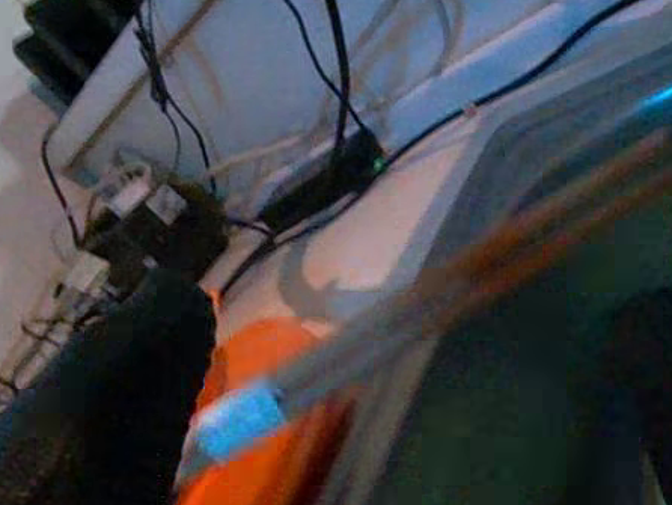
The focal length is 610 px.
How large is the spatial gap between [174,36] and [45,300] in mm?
428

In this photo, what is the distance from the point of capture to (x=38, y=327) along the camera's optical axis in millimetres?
794

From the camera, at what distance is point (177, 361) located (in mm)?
85

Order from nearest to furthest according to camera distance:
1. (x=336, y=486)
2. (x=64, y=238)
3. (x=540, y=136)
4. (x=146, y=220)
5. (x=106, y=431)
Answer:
(x=106, y=431), (x=336, y=486), (x=540, y=136), (x=146, y=220), (x=64, y=238)

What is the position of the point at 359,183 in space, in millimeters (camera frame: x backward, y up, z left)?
(-519, 59, -21)

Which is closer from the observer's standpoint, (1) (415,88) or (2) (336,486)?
(2) (336,486)

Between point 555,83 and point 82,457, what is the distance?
0.388 m

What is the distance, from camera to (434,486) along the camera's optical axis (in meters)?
0.252

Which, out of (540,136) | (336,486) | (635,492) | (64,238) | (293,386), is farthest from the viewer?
(64,238)

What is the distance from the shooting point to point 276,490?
25.2 cm

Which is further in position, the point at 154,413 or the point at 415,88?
the point at 415,88

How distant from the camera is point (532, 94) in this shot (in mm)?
400

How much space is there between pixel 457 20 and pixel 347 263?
0.193 metres

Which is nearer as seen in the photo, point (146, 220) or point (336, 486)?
point (336, 486)

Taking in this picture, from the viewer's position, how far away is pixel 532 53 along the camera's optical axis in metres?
0.412

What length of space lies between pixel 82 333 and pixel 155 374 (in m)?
0.011

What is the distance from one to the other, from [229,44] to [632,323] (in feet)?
1.658

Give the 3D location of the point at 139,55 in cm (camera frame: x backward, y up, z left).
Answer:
(-59.5, 19.0, 18.8)

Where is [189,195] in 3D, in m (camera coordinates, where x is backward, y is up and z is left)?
(-0.718, 0.067, 0.171)

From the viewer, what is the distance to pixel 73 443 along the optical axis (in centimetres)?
6.2

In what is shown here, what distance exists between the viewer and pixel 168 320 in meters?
0.085

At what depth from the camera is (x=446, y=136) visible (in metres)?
0.459

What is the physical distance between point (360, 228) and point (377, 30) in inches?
5.92
